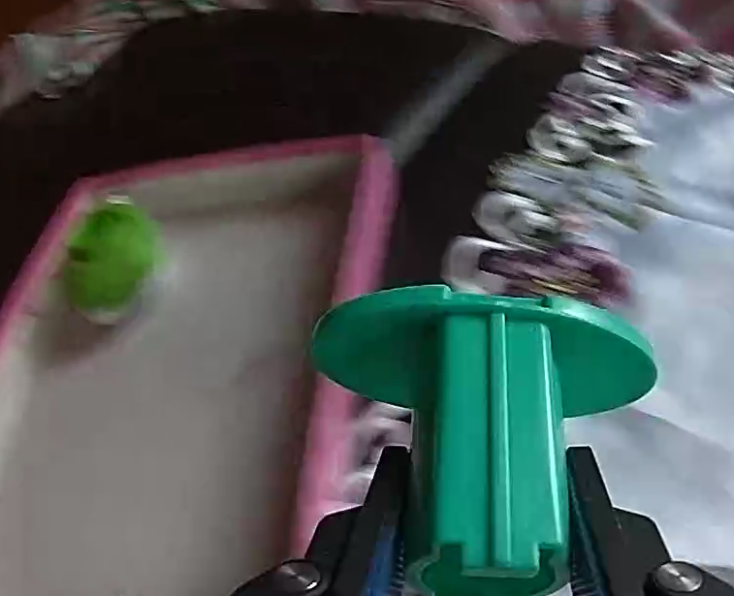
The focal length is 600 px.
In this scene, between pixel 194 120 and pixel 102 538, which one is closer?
pixel 102 538

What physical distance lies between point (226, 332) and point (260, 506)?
8.5cm

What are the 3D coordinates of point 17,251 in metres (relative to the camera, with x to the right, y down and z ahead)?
(-0.251, -0.032, 0.371)

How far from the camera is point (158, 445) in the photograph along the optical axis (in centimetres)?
23.3

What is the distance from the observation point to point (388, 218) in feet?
0.955

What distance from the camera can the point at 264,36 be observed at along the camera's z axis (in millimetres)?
489

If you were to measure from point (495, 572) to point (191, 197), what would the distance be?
0.285 meters

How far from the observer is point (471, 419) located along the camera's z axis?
10.0 cm

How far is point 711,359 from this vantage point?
206 mm

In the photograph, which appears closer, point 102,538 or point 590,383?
point 590,383

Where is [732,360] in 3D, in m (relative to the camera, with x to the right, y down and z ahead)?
(0.143, 0.025, 0.203)

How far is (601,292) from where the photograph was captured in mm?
236

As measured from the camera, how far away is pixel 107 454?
0.237 m

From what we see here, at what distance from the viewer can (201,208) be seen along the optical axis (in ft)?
1.066

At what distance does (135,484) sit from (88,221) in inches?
5.30

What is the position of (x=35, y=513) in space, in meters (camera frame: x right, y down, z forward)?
(-0.153, 0.093, 0.226)

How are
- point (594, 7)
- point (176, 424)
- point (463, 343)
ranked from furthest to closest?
point (594, 7), point (176, 424), point (463, 343)

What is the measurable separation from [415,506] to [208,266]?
21.9 cm

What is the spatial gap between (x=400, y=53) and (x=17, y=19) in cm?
93.9

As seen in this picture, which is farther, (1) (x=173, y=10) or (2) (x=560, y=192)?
(1) (x=173, y=10)

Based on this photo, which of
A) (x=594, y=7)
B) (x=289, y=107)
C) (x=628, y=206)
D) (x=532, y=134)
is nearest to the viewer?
(x=628, y=206)

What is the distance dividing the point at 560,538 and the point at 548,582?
0.040ft

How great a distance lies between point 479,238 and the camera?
26.8 cm
